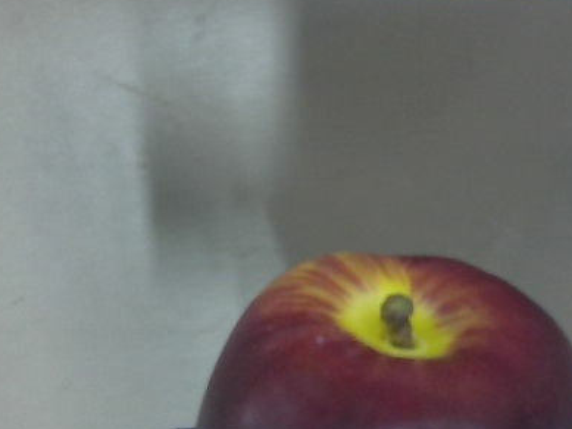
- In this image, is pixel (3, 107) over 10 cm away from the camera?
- yep
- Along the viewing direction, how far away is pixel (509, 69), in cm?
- roughly 18.6 cm
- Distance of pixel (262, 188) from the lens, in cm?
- roughly 19.8 cm
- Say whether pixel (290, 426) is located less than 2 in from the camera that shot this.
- nope
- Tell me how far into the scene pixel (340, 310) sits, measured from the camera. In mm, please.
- roughly 142 mm
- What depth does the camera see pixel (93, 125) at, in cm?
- roughly 19.2 cm
